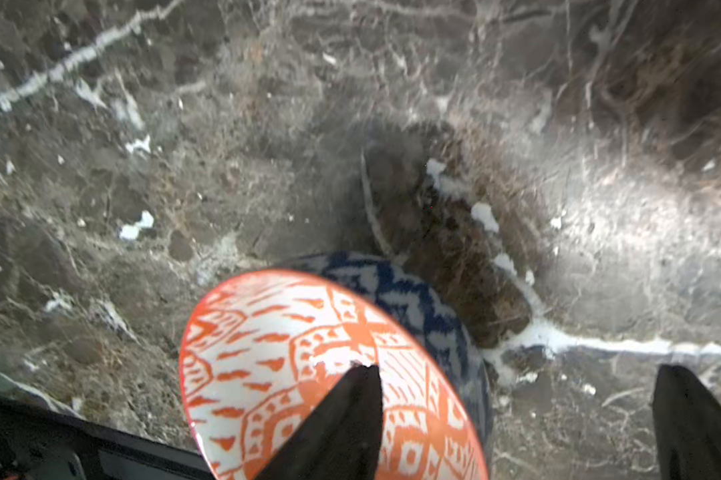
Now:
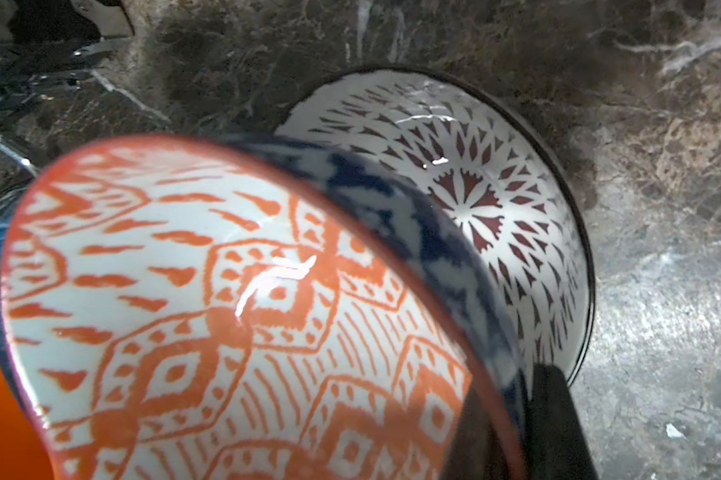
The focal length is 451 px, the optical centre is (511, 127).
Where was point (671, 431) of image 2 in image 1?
out of view
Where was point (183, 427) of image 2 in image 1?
out of view
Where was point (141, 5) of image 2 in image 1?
out of view
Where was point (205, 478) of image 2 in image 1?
out of view
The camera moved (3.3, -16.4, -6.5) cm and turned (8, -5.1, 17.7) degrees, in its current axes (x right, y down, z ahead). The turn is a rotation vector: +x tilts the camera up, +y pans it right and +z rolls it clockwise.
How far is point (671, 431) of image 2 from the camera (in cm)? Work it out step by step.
In image 1: out of view, so can't triangulate
Depth ≈ 18.5 cm
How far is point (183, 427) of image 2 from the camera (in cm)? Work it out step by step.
In image 1: out of view, so can't triangulate
Depth ≈ 11.2 cm
